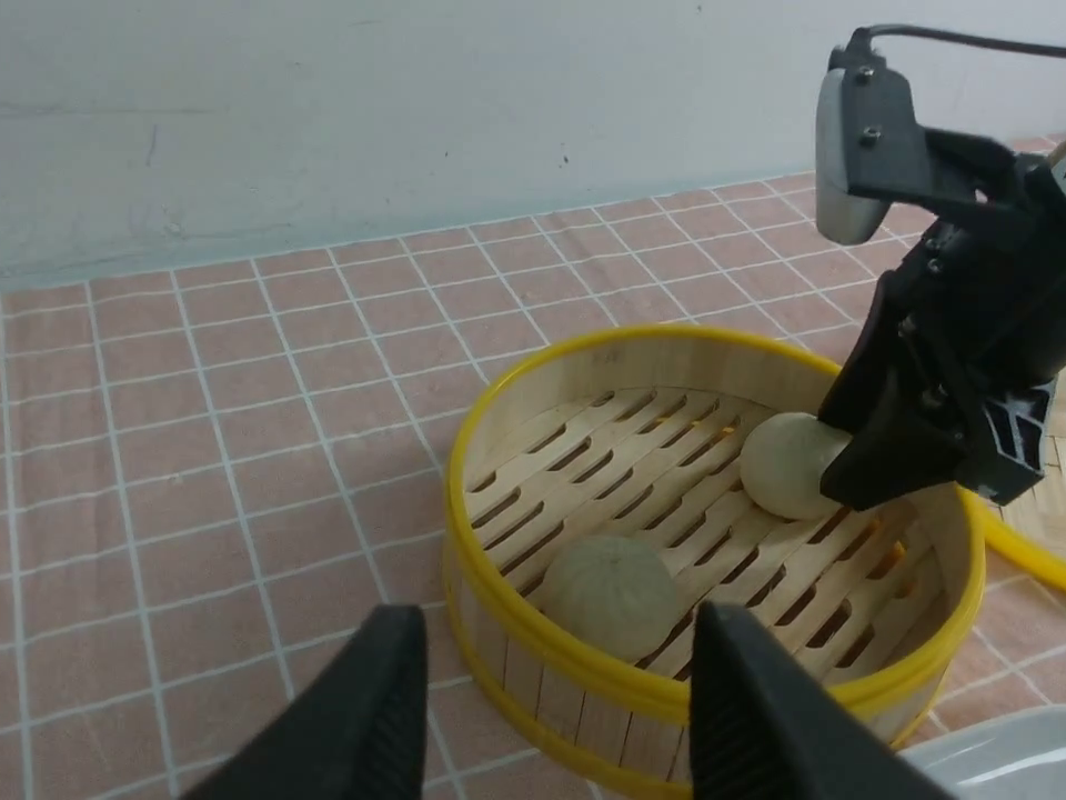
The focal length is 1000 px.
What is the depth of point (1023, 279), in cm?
33.4
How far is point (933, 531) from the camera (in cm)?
42.3
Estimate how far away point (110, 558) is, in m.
0.45
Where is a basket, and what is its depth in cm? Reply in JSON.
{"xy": [602, 435], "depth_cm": 49.7}
